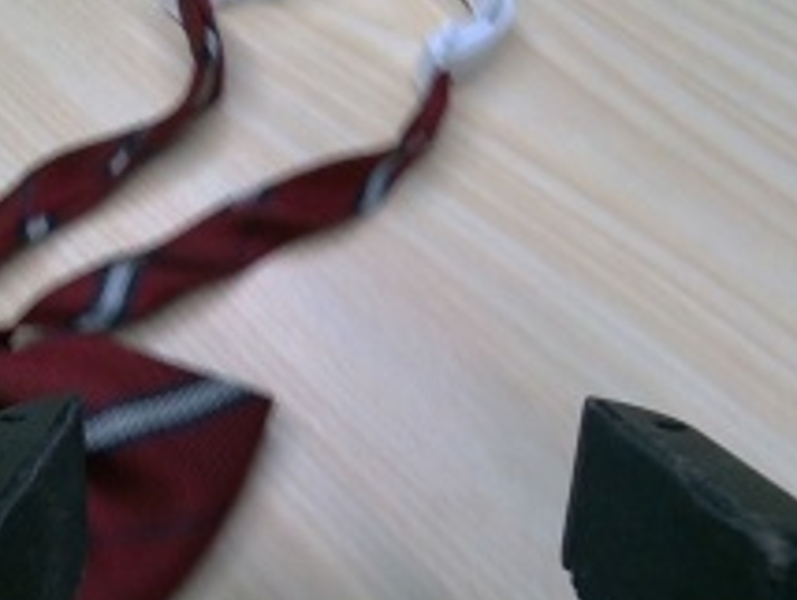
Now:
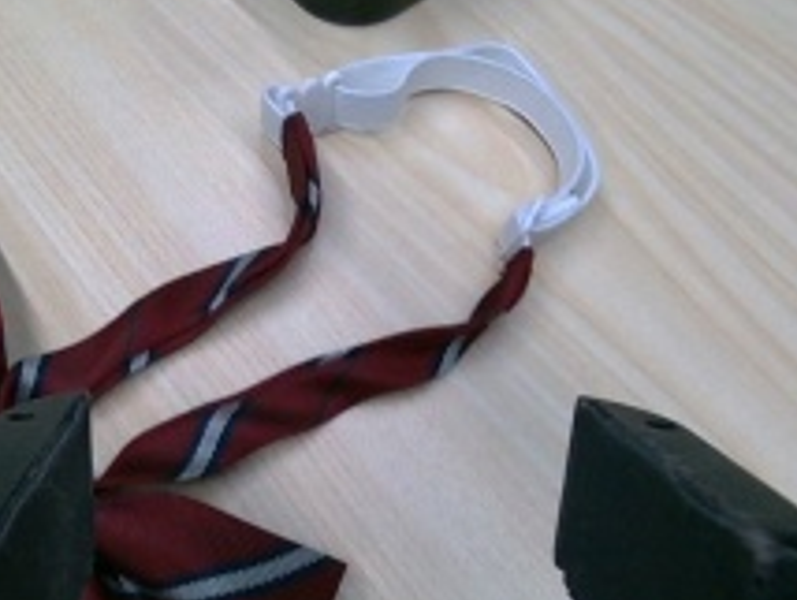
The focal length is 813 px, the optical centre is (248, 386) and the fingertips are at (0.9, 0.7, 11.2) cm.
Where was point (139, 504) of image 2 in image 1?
[38, 354]
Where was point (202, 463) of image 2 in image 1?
[110, 316]
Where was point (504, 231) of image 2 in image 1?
[419, 70]
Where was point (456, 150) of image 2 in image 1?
[364, 10]
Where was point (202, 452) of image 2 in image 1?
[110, 305]
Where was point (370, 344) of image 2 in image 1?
[283, 187]
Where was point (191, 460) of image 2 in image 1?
[97, 313]
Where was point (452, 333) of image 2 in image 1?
[371, 162]
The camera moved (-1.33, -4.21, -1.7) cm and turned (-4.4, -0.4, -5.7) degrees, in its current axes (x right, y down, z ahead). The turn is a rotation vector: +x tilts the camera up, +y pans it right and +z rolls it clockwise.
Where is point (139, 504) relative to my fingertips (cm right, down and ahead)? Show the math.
Same point in image 1: (38, 354)
Lens distortion: small
Without the rotation = (38, 354) rotated by (4.4, 0.4, 5.7) degrees = (50, 271)
Disparity in y = 271 - 504 = -233 px
Pixels from centre = 271 - 386 = -115 px
Depth = (focal length * move down - pixels from centre * move ahead) / disparity = (813 * (-4.21) - (-115) * (-1.7)) / (-233) = (-3422.73 - 195.5) / (-233) = -3618.23 / (-233) = 15.5 cm
Right of the camera = (x - centre x) * depth / focal length = (139 - 248) * 15.5 / 813 = -2.1 cm
Down from the camera = (y - centre y) * depth / focal length = (504 - 386) * 15.5 / 813 = 2.2 cm
From the fingertips = (right, down, depth) - fingertips = (-2.1, 2.2, 15.5) - (0.9, 0.7, 11.2) = (-3.0, 1.5, 4.3) cm
Between the fingers? no
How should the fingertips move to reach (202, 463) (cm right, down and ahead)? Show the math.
Same point in image 1: (110, 316)
Lens distortion: small
Without the rotation = (110, 316) rotated by (4.4, 0.4, 5.7) degrees = (125, 240)
Disparity in y = 240 - 463 = -223 px
Pixels from centre = 240 - 386 = -146 px
Depth = (focal length * move down - pixels from centre * move ahead) / disparity = (813 * (-4.21) - (-146) * (-1.7)) / (-223) = (-3422.73 - 248.2) / (-223) = -3670.93 / (-223) = 16.5 cm
Right of the camera = (x - centre x) * depth / focal length = (202 - 248) * 16.5 / 813 = -0.9 cm
Down from the camera = (y - centre y) * depth / focal length = (463 - 386) * 16.5 / 813 = 1.6 cm
From the fingertips = (right, down, depth) - fingertips = (-0.9, 1.6, 16.5) - (0.9, 0.7, 11.2) = (-1.8, 0.9, 5.3) cm
Between the fingers? no
